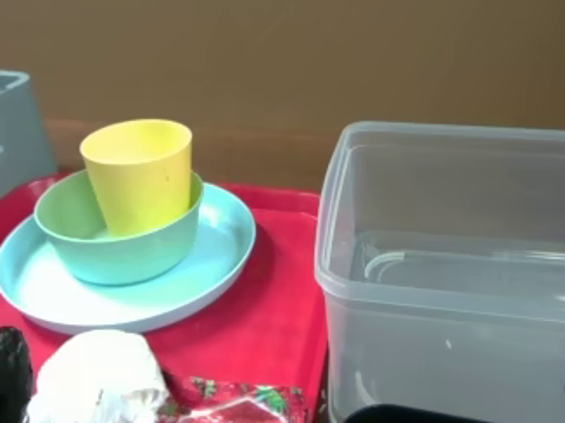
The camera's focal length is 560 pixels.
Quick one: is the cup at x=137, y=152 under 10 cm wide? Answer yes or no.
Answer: Yes
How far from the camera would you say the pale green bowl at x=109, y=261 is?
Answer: 36.1 cm
